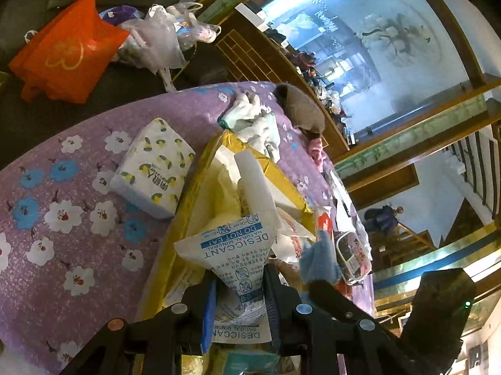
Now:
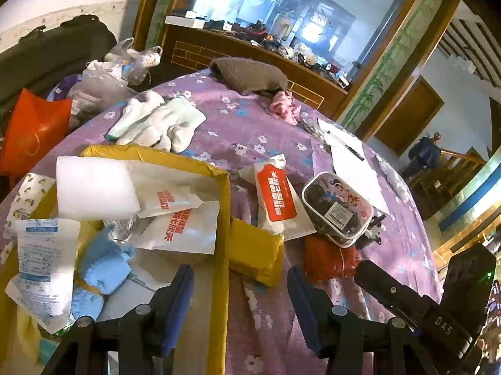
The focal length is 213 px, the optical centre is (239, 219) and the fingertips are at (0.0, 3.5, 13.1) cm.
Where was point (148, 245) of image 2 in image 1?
[286, 259]
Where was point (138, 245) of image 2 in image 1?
[281, 258]
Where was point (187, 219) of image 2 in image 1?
[300, 244]
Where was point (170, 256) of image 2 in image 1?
[292, 272]
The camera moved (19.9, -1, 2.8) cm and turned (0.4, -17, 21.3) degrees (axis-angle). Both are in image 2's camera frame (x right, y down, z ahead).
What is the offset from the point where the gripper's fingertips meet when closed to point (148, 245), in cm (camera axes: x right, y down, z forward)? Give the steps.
In image 1: (286, 259)
Lens distortion: small
With the camera's turn undone = (286, 259) rotated by (-0.4, 17, -21.3) degrees = (372, 231)
Shift in x = 372 − 148 = 224 px
Pixels from centre = 372 − 239 = 133 px
Depth = (focal length × move right − pixels from centre × move ahead) / shift = (213 × 19.9 − 133 × 2.8) / 224 = (4238.7 − 372.4) / 224 = 3866.3 / 224 = 17.3 cm
Right of the camera ≈ -8.0 cm
Down from the camera ≈ 2.3 cm
From the fingertips = (right, down, depth) − fingertips = (-8.0, 2.3, 17.3) − (0.0, 3.5, 13.1) = (-8.0, -1.2, 4.2) cm
Would closing now pinch that exact spot? no
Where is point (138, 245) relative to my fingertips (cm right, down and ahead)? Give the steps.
In image 1: (281, 258)
Lens distortion: small
With the camera's turn undone = (281, 258) rotated by (-0.4, 17, -21.3) degrees = (365, 232)
Shift in x = 365 − 138 = 227 px
Pixels from centre = 365 − 239 = 126 px
Depth = (focal length × move right − pixels from centre × move ahead) / shift = (213 × 19.9 − 126 × 2.8) / 227 = (4238.7 − 352.8) / 227 = 3885.9 / 227 = 17.1 cm
Right of the camera ≈ -8.9 cm
Down from the camera ≈ 2.3 cm
From the fingertips = (right, down, depth) − fingertips = (-8.9, 2.3, 17.1) − (0.0, 3.5, 13.1) = (-8.9, -1.2, 4.0) cm
Would closing now pinch that exact spot? no
